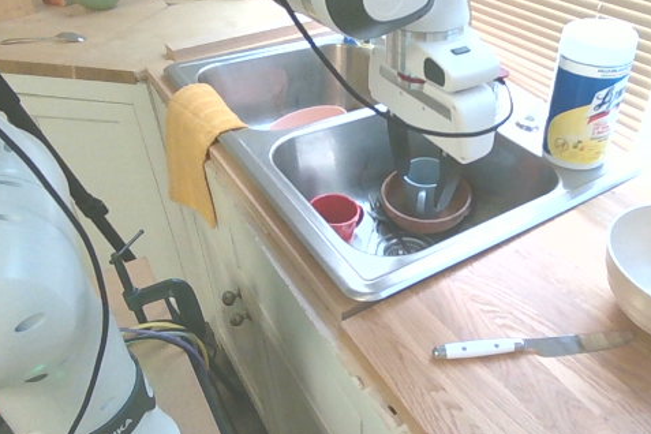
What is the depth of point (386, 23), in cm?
46.3
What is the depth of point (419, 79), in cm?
56.9
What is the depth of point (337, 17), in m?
0.455
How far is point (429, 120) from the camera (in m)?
0.590
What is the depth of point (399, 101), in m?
0.633
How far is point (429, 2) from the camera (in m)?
0.479
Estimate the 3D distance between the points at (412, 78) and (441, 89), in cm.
4.9
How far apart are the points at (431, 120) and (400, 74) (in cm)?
6.1
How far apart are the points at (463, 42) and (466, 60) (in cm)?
2.8
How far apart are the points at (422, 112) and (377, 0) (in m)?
0.170
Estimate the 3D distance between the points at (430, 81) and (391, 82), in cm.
10.8
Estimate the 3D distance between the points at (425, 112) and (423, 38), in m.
0.089
